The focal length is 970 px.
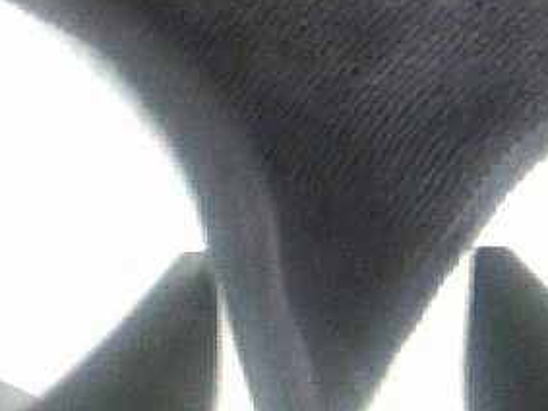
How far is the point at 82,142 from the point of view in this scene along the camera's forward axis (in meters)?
0.181

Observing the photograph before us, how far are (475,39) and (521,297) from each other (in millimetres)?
47

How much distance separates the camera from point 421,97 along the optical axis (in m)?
0.143

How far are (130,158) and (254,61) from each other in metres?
0.043

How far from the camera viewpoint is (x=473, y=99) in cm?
14.1

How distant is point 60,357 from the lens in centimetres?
24.4

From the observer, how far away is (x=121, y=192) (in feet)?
0.622

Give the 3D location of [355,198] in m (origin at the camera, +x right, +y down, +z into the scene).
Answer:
(0.013, -0.001, 0.153)

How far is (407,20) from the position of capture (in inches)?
5.42

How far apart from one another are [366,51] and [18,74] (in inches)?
2.53

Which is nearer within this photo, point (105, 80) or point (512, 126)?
point (512, 126)

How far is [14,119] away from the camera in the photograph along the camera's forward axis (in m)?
0.180

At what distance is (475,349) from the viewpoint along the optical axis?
0.375ft

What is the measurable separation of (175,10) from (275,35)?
0.016 metres

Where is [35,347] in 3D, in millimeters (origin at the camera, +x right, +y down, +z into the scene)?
(-56, 33, 243)

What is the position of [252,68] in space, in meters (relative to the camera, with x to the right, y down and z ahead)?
(-0.003, -0.021, 0.148)

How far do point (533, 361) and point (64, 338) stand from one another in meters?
0.163

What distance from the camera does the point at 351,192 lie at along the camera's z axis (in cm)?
15.3
